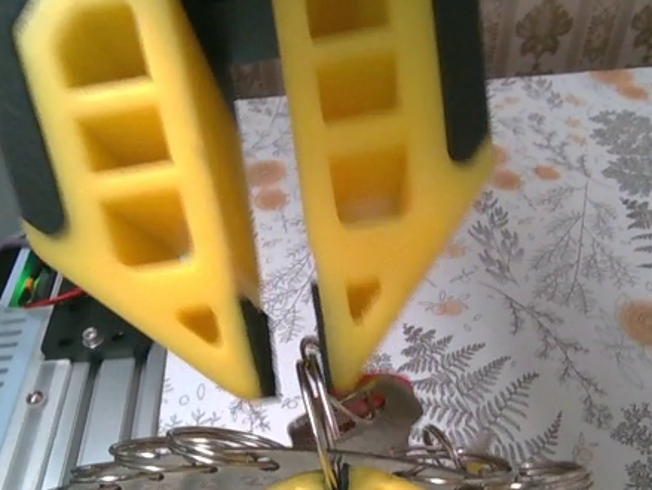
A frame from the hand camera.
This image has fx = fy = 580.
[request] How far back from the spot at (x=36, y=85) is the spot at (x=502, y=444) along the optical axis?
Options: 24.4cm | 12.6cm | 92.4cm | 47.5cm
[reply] 24.4cm
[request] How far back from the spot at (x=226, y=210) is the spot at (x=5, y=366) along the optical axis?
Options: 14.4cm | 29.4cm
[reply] 29.4cm
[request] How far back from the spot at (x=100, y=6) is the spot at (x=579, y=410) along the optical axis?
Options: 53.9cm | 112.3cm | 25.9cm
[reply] 25.9cm
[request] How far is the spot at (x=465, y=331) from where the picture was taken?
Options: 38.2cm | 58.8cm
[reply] 38.2cm
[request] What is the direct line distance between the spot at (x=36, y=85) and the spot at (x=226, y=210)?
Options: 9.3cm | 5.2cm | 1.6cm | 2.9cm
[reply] 2.9cm
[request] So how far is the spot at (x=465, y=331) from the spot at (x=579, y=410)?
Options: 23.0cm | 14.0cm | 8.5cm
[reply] 8.5cm
